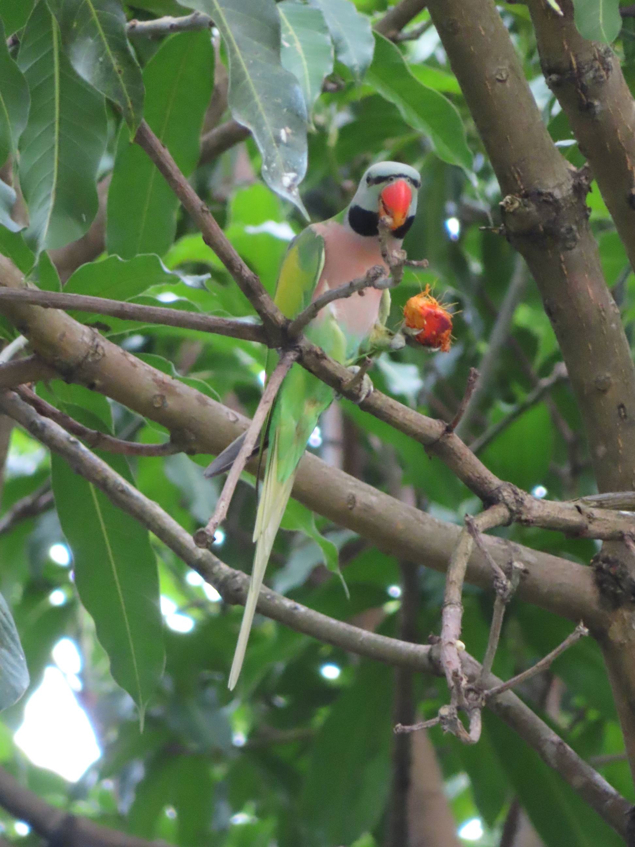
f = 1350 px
Q1. What's the distance from my viewpoint to the elongated leaf at pixel (x=113, y=574)? Use millimetres.
A1. 896

Q2. What's the distance from my viewpoint to the point at (x=197, y=41)? Use millimetres.
A2. 929

Q3. What's the distance from my viewpoint to the bird perched on branch? Use millimetres.
A3. 893

Q4. What's the distance from my viewpoint to the point at (x=379, y=522)? Use millimetres.
A4. 805

Q5. What's the distance from my viewpoint to the point at (x=630, y=663)? Use millimetres.
A5. 791

Q6. What's the distance from my viewpoint to the point at (x=342, y=261)? Use millimetres.
A6. 922

Q7. Not the pixel distance, the real one: how far is the bird perched on branch at pixel (x=328, y=331) from the elongated leaf at pixel (x=113, y=574)? Use millimetres.
A7. 216

Q8. The point at (x=630, y=663) to the point at (x=342, y=261), how far? Use millimetres.
A8. 329

